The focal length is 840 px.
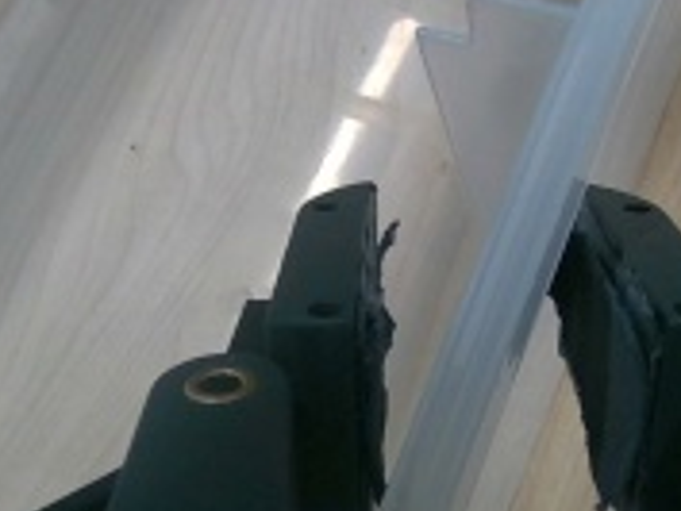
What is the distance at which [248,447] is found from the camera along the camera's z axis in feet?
0.22

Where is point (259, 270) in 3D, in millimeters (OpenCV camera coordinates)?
(-18, 4, 189)

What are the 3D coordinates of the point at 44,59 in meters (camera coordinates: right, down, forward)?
(-0.078, -0.052, 0.229)

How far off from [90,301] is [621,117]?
12.7 centimetres

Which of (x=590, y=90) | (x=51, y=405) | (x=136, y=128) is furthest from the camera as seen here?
(x=136, y=128)

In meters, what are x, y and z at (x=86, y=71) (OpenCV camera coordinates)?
(-0.065, -0.048, 0.224)

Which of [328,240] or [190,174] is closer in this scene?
[328,240]

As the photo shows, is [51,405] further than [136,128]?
No

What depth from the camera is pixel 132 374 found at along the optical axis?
18.7 centimetres

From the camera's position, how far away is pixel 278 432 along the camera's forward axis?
0.07 m

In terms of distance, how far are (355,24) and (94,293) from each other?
9.0cm

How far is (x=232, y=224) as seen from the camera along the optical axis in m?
0.20

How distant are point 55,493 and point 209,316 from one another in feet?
0.16

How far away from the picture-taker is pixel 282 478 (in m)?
0.06

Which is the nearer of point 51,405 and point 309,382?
point 309,382

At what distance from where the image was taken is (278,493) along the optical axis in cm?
6.1

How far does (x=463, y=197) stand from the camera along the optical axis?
0.602ft

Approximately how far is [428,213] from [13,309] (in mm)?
99

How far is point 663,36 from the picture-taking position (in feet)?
0.61

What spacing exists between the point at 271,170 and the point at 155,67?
0.05 metres

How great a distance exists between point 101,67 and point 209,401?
0.557 ft

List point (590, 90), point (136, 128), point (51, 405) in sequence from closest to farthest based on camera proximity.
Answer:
point (590, 90)
point (51, 405)
point (136, 128)

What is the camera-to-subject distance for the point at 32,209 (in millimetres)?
211
